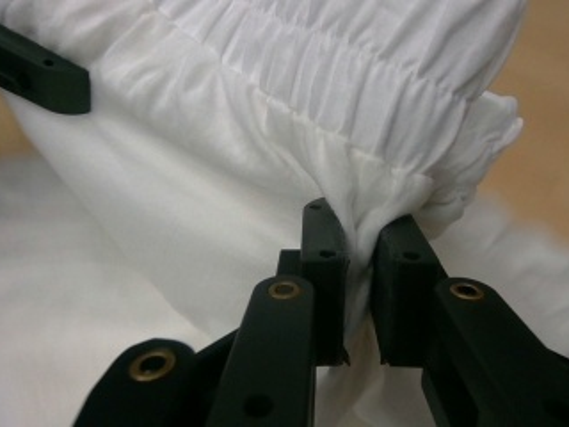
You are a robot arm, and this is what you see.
Say how far the cloth at 363,232 is from point 397,239. Answer in m. -> It's about 0.011 m.
Length of the straight line joining point 326,344 and point 342,251? Answer in m. -> Roughly 0.019 m in a straight line.
Say the depth of point 136,107. Answer in m. -> 0.126 m.
What's the camera's distance to the cloth at 363,232? Answer in m. -> 0.092 m or so.
